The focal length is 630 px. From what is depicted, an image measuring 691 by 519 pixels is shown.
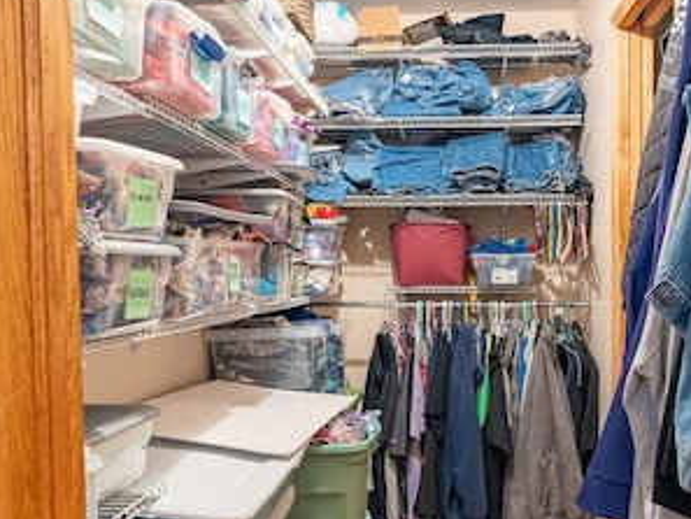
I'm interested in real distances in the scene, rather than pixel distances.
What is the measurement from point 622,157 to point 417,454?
1.42 meters

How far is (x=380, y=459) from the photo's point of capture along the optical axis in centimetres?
256

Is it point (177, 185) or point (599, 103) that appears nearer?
point (177, 185)

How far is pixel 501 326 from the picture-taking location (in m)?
2.58

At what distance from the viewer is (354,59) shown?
2.82m

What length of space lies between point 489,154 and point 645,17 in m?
0.78

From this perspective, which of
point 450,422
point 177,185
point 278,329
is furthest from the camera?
point 450,422

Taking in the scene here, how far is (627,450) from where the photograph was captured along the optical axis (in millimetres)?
1059

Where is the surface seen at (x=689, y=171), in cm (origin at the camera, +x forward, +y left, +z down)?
(89, -52, -13)

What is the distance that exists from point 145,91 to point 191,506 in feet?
2.32

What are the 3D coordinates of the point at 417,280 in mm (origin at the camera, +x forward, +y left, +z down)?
(2740, -334, 95)

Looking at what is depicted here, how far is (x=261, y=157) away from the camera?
163 cm

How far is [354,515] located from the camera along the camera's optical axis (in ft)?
6.09

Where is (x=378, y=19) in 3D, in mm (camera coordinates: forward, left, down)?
(2790, -165, -1032)

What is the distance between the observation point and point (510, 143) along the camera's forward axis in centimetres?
275

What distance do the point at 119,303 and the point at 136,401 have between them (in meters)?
0.77

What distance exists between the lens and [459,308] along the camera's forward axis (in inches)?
109

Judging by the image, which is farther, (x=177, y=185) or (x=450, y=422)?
(x=450, y=422)

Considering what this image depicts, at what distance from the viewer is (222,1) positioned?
4.26 ft

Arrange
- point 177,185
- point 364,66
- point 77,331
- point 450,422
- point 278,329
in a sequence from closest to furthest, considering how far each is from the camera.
point 77,331 → point 177,185 → point 278,329 → point 450,422 → point 364,66

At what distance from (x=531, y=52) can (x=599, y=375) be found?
1419 mm

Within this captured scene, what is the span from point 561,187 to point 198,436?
184cm

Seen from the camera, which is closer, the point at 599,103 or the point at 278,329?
the point at 278,329
